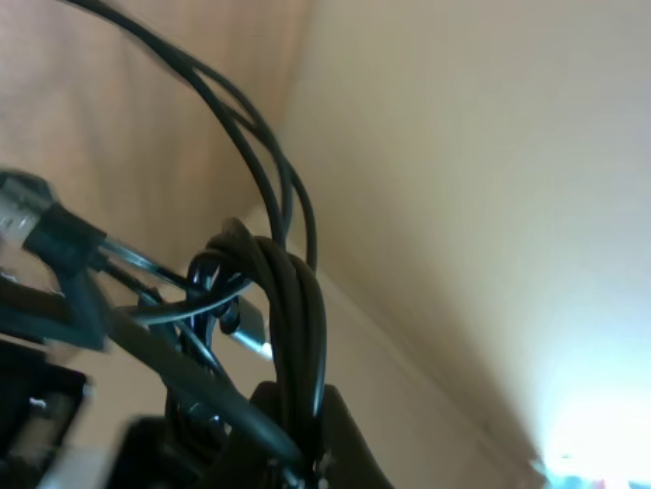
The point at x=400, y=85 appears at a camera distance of 0.512m.
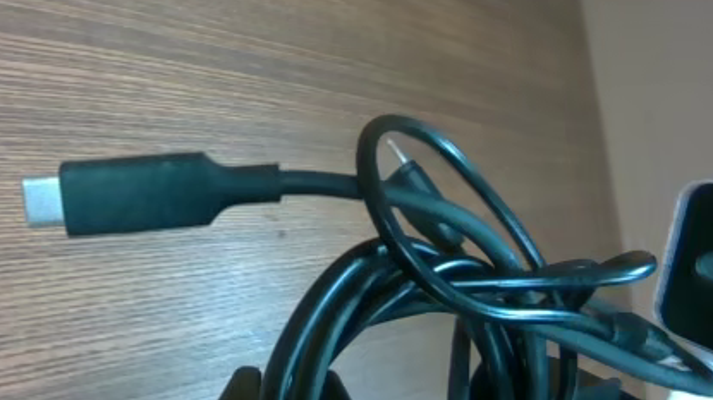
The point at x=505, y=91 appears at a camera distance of 0.571m.
